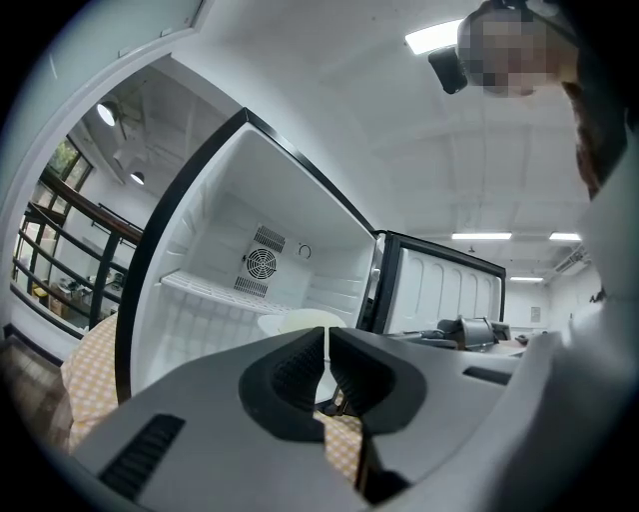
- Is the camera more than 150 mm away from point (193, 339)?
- Yep
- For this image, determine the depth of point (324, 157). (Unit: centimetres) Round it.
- Around 158 cm
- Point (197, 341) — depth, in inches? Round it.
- Around 10 in
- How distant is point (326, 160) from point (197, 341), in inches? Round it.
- Around 76 in
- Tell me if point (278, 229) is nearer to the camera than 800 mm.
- Yep
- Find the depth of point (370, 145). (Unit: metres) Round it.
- Around 2.25 m
